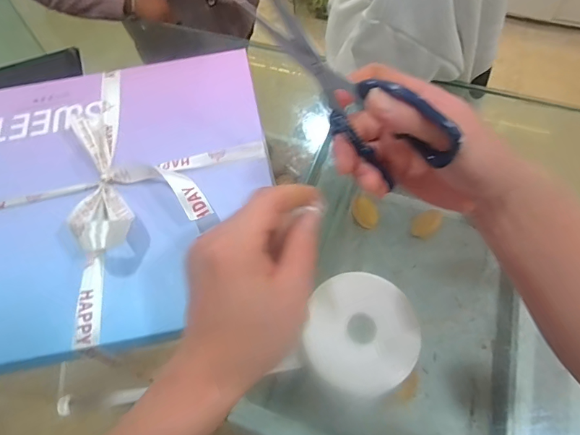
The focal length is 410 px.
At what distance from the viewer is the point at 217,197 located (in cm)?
36.1

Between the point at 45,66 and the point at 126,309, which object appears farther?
the point at 45,66

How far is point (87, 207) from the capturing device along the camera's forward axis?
345mm

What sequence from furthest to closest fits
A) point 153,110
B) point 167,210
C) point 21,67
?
1. point 21,67
2. point 153,110
3. point 167,210

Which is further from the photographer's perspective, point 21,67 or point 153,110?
point 21,67

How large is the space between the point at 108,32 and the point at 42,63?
37.0 centimetres

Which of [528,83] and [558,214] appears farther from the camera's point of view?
[528,83]

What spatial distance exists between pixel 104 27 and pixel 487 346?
1233mm

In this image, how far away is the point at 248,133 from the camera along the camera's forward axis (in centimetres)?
39.5

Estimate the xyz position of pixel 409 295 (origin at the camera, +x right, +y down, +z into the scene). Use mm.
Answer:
(262, 169, 905)

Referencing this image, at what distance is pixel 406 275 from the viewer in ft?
3.063

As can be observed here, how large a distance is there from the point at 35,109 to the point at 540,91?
2.214 m

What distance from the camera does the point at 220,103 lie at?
1.393 ft

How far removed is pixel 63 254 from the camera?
0.354 metres

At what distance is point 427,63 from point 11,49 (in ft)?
3.308

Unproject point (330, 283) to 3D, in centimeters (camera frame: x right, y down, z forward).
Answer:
(5.4, 8.7, 54.9)

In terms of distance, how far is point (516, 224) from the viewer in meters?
0.295

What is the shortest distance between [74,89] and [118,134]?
0.302 feet

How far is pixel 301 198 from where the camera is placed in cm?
26.3

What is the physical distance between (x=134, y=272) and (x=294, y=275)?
150 millimetres

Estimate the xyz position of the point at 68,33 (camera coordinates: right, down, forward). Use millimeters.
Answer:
(-597, -496, 1056)

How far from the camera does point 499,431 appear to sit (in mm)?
778

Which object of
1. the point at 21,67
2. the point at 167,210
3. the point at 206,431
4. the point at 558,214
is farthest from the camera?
the point at 21,67
